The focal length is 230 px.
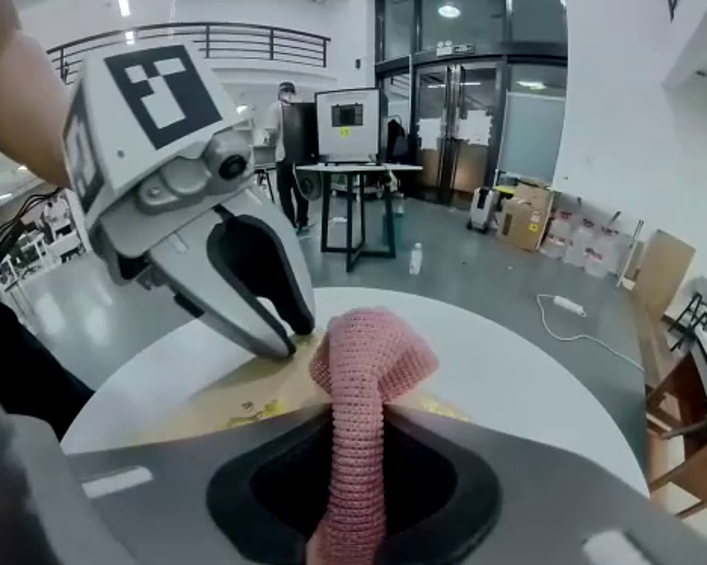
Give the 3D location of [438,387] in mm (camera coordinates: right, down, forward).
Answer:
(72, 89, 176)

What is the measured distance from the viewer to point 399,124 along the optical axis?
3.570 m

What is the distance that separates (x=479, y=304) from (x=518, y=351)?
1.427 metres

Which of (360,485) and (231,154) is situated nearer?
(360,485)

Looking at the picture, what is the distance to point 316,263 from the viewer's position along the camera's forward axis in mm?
1973

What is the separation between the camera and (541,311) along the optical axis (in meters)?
1.328

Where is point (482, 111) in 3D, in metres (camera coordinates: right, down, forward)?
(1.983, -2.692, 2.796)

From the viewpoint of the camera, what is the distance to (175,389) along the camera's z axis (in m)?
0.171

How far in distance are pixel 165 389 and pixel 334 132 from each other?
161.5 centimetres

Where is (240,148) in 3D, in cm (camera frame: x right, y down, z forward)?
(-6.6, -7.8, 11.6)

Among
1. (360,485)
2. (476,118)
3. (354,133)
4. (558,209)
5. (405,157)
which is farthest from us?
(405,157)

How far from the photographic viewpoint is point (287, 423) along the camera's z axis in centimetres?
7.7

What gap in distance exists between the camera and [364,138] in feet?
4.401

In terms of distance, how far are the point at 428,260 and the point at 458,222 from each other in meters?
1.420

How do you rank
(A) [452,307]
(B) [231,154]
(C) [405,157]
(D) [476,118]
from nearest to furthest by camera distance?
(B) [231,154] → (A) [452,307] → (D) [476,118] → (C) [405,157]

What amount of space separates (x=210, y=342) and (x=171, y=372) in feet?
0.174

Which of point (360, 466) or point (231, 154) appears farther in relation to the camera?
point (231, 154)

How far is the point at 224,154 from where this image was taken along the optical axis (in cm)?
11.0

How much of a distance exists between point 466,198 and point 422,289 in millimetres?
2847

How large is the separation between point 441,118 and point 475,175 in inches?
46.24

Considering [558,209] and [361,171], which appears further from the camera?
[558,209]

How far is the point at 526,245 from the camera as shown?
7.499 feet

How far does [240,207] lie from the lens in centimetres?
14.3
